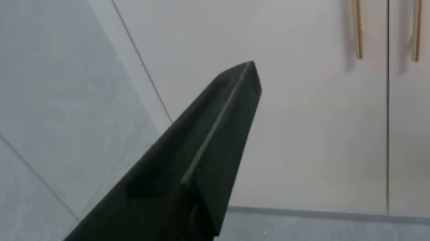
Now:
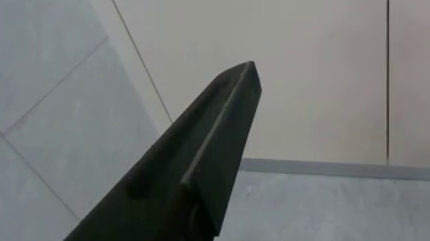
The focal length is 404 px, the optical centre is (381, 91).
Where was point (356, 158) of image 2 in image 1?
[359, 209]
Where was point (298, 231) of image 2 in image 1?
out of view
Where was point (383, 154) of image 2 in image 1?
[383, 204]
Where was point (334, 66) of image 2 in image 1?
[342, 142]
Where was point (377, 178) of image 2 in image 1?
[378, 221]
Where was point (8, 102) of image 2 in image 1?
[77, 190]
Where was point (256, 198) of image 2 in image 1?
[272, 240]
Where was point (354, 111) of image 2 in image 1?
[359, 174]
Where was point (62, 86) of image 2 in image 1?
[115, 167]
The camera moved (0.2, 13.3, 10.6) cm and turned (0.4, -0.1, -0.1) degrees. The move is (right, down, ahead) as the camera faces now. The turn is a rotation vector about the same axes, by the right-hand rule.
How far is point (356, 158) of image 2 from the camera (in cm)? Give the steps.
In image 1: (359, 209)
Lens distortion: small
With the camera's turn undone = (359, 209) rotated by (-0.4, 0.1, 0.1) degrees = (359, 212)
Disparity in y = 212 - 158 = 54 px
Pixels from centre = 212 - 91 = 121 px
Depth = (focal length * move down - pixels from centre * move ahead) / disparity = (404 * 13.3 - 121 * 10.6) / 54 = (5373.2 - 1282.6) / 54 = 4090.6 / 54 = 75.8 cm
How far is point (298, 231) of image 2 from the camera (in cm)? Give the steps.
In image 1: out of view, so can't triangulate
Depth by eye ≈ 77.0 cm
